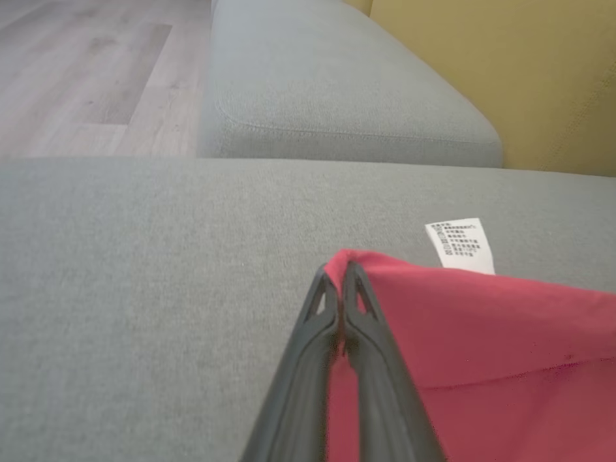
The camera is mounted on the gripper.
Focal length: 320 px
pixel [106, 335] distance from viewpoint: 19 cm.
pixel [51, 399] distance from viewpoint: 16 cm.
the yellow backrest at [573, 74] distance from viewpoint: 50 cm.
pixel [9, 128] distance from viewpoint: 98 cm.
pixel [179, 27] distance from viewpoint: 193 cm.
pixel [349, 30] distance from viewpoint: 86 cm.
